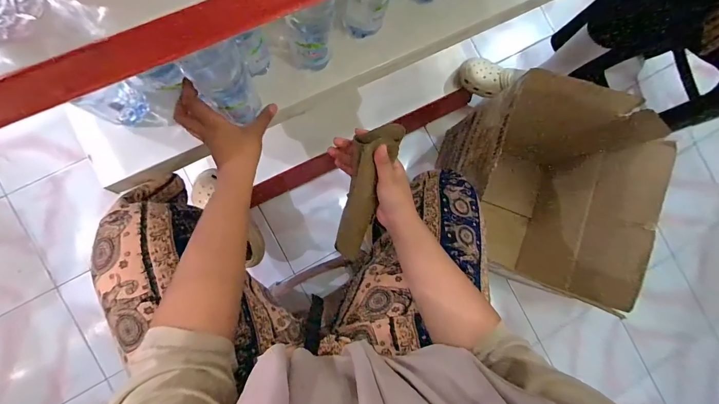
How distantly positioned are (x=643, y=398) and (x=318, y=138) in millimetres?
1388

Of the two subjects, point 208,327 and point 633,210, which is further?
point 633,210

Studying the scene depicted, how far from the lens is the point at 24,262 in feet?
2.964

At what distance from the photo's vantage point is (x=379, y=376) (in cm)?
28.8

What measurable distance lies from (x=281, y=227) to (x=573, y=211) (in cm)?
84.7

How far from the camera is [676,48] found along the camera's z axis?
1.032 metres

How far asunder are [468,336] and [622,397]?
1.169 m

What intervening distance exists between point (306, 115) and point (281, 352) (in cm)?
75.2

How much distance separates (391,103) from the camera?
1023mm

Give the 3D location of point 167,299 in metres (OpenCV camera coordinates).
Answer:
(-0.207, 0.106, 0.356)

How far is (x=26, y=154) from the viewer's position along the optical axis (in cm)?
92.7

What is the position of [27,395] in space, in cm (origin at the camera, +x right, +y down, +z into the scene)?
(-88.8, 51.7, 88.2)

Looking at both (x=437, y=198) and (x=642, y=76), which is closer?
(x=437, y=198)

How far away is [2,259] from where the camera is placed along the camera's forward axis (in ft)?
2.912

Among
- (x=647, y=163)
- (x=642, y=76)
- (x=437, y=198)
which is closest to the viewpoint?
(x=437, y=198)

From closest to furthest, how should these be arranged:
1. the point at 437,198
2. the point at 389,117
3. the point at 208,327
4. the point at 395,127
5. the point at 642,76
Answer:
the point at 208,327 < the point at 395,127 < the point at 437,198 < the point at 389,117 < the point at 642,76

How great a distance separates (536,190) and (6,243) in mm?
1524

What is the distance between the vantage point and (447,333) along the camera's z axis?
16.80 inches

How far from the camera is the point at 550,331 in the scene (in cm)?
120.5

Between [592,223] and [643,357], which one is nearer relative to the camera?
[592,223]

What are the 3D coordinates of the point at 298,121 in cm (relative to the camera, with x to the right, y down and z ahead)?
(-17.0, -22.5, 92.3)

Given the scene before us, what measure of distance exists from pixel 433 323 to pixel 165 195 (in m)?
0.468

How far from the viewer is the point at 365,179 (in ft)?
1.473
